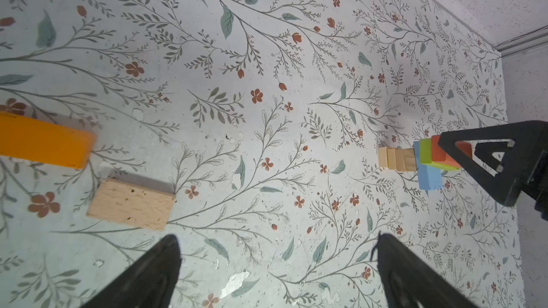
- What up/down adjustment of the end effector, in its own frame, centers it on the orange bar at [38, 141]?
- Up: 0.6 cm
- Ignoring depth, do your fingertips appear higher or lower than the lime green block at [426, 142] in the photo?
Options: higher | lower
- lower
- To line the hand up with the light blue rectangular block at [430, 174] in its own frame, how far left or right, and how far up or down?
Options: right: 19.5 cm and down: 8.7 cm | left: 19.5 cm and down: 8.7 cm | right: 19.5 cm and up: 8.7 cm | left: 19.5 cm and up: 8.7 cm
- right: 19.5 cm and down: 8.7 cm
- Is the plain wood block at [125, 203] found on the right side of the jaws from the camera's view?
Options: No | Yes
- No
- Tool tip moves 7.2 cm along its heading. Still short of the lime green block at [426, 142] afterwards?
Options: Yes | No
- Yes
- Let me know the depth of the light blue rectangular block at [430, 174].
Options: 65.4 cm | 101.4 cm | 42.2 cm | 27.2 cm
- 27.2 cm
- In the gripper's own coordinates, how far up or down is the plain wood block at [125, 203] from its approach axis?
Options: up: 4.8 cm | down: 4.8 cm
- down: 4.8 cm
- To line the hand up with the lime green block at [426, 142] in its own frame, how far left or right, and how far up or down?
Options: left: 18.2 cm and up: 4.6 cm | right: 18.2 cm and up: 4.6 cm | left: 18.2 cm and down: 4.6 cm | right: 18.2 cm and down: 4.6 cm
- right: 18.2 cm and down: 4.6 cm
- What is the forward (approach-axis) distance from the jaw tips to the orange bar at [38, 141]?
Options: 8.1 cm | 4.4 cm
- 8.1 cm
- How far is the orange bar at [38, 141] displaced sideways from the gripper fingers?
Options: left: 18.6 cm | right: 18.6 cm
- left: 18.6 cm
